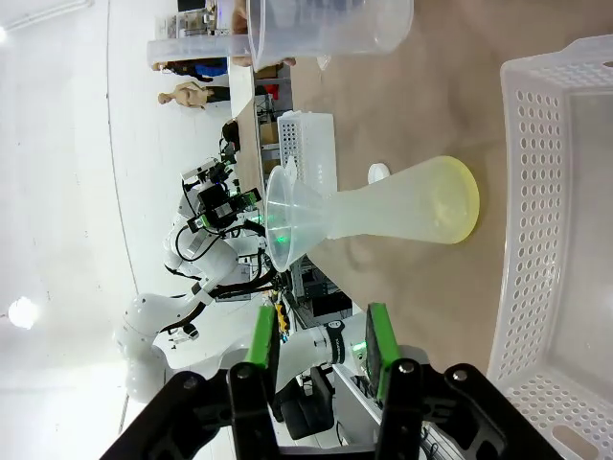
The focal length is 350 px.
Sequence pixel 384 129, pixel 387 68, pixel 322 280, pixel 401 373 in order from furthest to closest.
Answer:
pixel 322 280 → pixel 384 129 → pixel 387 68 → pixel 401 373

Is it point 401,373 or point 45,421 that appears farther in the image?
point 45,421

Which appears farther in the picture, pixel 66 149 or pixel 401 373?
pixel 66 149

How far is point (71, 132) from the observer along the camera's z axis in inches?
148.06

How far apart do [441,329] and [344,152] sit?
0.397 m

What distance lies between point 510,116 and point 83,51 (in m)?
5.232

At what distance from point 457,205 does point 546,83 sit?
0.167 m

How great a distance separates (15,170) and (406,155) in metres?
5.206

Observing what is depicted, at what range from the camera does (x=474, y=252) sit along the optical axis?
37.6 centimetres

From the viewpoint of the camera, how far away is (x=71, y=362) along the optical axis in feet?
12.816

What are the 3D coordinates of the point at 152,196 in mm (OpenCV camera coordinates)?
(-2138, -540, 4402)

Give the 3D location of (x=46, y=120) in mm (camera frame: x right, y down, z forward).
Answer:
(-3573, -1580, 3561)

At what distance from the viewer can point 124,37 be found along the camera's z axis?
12.217ft

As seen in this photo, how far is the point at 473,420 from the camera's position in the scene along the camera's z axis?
0.082 meters

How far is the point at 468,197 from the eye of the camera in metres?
0.346

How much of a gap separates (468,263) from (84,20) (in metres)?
5.360

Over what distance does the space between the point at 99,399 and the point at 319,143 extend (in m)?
4.181

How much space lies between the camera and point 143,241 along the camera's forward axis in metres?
4.438

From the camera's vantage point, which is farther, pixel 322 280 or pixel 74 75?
pixel 74 75

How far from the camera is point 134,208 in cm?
432.0

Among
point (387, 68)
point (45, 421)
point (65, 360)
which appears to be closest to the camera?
point (387, 68)

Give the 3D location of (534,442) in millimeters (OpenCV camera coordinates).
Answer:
(57, 52, 63)

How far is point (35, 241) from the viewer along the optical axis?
3.746 metres
